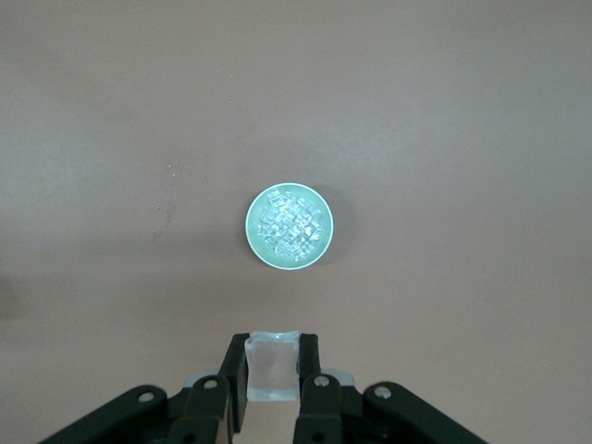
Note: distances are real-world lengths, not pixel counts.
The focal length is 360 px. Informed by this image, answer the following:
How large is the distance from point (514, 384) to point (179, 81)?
0.775 m

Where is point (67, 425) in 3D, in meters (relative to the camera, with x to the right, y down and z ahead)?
(-0.424, 0.370, 0.650)

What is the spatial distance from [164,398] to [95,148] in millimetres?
595

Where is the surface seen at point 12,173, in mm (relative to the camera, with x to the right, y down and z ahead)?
(-483, -85, 600)

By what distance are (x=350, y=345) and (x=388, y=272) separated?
0.145 m

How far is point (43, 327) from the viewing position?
0.629 m

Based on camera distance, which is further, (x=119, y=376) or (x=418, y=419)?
(x=119, y=376)

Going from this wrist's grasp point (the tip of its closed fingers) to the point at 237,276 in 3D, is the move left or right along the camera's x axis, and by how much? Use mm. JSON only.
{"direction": "left", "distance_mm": 93}

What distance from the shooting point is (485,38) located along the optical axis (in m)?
0.564

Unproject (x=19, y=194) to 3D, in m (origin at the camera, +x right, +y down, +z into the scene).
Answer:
(-0.474, -0.049, 0.604)

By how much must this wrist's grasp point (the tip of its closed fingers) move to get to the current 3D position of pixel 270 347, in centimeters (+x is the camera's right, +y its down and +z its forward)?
(0.0, -1.0, -2.1)

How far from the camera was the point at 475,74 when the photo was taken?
571 millimetres

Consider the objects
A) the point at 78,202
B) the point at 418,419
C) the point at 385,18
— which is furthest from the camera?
the point at 78,202

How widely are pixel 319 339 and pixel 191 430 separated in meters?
0.561

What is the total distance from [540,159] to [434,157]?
0.176 m

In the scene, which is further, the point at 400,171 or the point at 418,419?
the point at 400,171

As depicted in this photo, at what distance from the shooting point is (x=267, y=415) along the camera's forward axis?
64.3cm

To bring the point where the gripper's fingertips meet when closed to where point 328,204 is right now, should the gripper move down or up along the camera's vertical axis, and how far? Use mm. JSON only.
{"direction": "up", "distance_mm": 91}

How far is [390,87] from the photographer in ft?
1.886

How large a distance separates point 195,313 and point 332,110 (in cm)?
41.4

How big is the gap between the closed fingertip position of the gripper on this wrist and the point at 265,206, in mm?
421

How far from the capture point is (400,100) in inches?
22.71

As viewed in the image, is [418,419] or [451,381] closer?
[418,419]

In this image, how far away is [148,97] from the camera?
0.582 metres

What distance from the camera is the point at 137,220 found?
1.986ft

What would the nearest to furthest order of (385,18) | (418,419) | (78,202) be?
(418,419), (385,18), (78,202)

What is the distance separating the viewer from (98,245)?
61.1 cm
